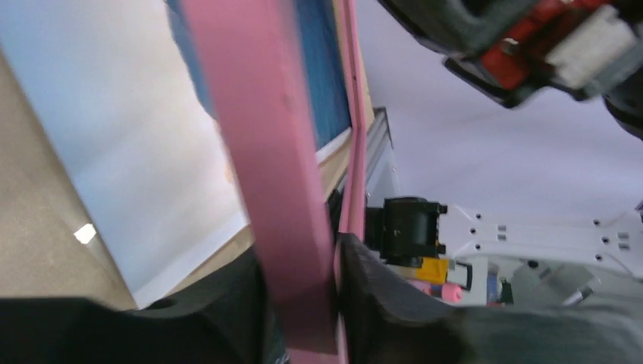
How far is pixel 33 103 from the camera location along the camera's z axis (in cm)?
16.4

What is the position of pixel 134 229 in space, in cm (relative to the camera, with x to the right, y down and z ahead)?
(-12.5, 2.9, 21.1)

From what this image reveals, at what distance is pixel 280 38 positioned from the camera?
6.5 centimetres

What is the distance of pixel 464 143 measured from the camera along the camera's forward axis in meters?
0.647

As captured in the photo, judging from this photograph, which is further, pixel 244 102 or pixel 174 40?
pixel 174 40

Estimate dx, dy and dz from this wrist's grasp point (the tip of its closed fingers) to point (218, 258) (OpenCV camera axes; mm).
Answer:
(-85, 39, 132)

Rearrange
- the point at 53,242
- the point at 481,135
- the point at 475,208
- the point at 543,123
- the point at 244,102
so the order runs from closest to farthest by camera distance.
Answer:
the point at 244,102 < the point at 53,242 < the point at 543,123 < the point at 481,135 < the point at 475,208

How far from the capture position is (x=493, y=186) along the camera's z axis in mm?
679

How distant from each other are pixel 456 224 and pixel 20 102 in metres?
0.393

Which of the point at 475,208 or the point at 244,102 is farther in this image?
the point at 475,208

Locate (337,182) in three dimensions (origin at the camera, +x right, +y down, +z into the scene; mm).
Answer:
(16, -4, 484)

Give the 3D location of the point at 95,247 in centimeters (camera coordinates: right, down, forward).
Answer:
(-13.8, 3.7, 19.3)

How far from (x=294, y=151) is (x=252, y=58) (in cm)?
2.2

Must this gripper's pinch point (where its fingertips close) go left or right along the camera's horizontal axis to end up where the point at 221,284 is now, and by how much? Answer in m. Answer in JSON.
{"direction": "left", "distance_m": 0.020}

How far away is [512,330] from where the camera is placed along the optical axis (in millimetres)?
31

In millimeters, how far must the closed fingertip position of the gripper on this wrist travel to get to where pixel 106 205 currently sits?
135

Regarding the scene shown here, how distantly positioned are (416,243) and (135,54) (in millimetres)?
337

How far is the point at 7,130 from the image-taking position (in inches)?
6.19

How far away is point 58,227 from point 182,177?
0.270 feet

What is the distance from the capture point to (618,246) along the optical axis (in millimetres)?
317

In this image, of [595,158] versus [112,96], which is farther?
[595,158]

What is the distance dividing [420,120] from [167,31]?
523 millimetres

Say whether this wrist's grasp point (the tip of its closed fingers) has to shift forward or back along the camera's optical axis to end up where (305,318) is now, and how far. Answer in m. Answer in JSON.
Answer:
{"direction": "back", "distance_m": 0.046}

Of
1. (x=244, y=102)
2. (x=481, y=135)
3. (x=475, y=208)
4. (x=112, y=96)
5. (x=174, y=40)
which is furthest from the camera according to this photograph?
(x=475, y=208)

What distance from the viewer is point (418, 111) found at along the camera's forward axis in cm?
64.4

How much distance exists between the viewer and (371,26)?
56.9cm

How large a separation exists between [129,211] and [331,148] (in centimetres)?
29.4
